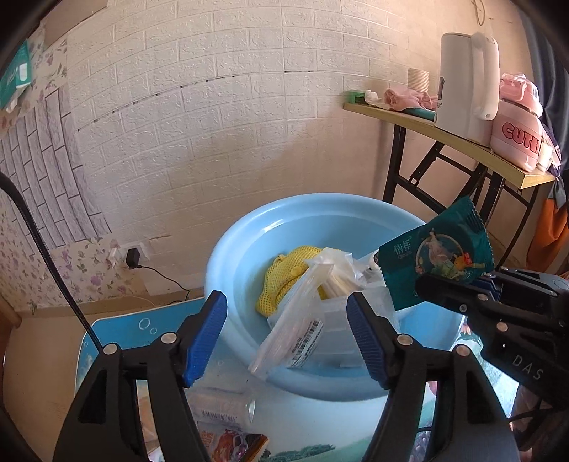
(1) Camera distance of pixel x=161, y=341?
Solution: 6.9 cm
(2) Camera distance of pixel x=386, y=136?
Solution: 70.8 cm
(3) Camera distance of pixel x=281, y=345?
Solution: 10.2 cm
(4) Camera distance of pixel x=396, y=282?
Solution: 14.0 cm
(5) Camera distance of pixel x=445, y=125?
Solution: 28.5 cm
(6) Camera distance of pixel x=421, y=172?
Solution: 58.1 cm
